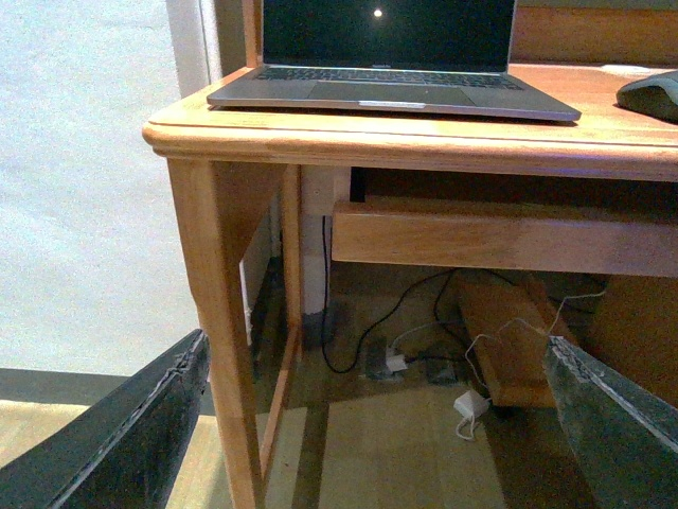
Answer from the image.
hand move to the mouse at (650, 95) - 271 millimetres right; 9 millimetres up; 319 millimetres forward.
